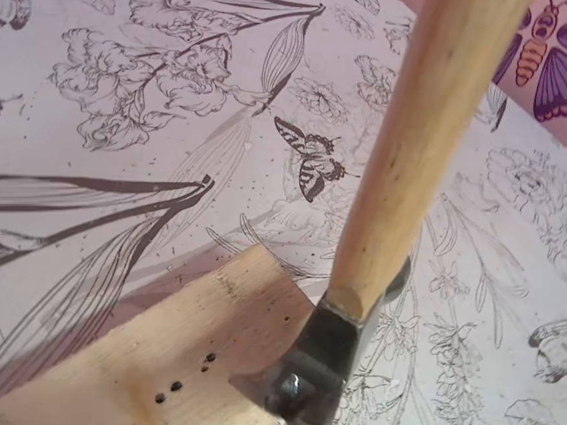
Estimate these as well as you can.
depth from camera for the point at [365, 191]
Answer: Estimated at 5 inches.
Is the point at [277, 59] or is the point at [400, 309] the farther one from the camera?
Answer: the point at [277, 59]
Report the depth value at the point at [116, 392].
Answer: The point at [116, 392] sits about 7 inches away.
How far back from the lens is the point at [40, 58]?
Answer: Looks like 14 inches.
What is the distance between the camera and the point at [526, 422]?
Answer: About 12 inches.
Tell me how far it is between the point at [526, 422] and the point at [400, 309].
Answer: About 4 inches.
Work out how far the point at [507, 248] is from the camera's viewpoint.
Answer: It's about 16 inches away.
